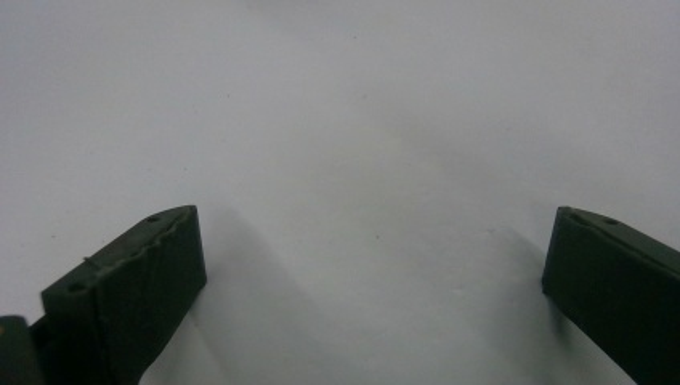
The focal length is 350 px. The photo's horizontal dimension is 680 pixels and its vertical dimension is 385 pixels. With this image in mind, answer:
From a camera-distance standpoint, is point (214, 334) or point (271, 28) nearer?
point (214, 334)

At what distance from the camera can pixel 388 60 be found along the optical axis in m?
0.136

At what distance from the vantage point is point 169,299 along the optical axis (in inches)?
2.83

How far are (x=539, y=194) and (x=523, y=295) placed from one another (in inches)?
1.31

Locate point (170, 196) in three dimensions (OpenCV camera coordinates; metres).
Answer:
(-0.054, 0.001, 0.111)

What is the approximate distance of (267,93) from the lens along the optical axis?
0.129 m

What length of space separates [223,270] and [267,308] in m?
0.017

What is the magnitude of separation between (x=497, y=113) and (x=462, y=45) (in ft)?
0.113

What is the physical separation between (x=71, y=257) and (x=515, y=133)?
0.483 ft

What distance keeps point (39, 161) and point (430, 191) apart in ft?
0.430

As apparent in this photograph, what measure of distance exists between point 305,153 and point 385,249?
0.042 meters

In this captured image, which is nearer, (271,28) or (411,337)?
(411,337)

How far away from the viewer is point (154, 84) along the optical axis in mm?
131

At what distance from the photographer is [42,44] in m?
0.141

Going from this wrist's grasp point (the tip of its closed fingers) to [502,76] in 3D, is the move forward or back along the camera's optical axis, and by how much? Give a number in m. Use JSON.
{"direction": "forward", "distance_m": 0.020}

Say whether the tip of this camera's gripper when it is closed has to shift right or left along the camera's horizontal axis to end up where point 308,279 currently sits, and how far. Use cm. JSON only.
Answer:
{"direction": "left", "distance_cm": 1.8}

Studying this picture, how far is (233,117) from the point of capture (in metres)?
0.124

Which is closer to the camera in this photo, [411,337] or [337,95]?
[411,337]

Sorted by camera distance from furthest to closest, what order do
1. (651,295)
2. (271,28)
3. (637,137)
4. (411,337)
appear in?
(271,28) > (637,137) > (411,337) > (651,295)

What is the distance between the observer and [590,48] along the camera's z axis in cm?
13.8

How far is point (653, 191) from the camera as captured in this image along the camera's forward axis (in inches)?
4.35

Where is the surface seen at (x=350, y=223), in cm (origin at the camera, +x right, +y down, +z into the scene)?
(0.3, 1.0, 10.7)

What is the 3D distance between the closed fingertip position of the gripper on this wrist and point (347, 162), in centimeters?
1.8

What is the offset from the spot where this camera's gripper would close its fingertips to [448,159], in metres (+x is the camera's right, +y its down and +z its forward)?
(0.027, -0.017, 0.004)

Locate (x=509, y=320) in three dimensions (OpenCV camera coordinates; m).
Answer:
(0.046, 0.035, 0.095)

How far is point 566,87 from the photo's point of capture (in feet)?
0.425

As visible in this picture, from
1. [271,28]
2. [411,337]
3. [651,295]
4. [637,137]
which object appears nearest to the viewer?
[651,295]
